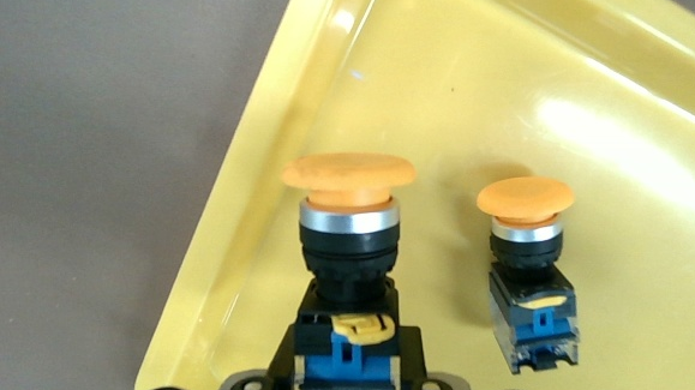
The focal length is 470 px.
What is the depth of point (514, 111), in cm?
20.4
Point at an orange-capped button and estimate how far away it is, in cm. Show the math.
Location: (523, 201)
Opposite edges: (477, 202), (573, 202)
Span in the image = 573 − 477 = 96 px
Real span ≈ 3.8 cm
Distance from the camera = focal length × real span ÷ span in the image = 470 × 3.8 ÷ 96 = 18.6 cm
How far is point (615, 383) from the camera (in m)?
0.246
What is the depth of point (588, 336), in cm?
23.8
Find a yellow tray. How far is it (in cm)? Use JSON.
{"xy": [454, 39], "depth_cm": 19.4}
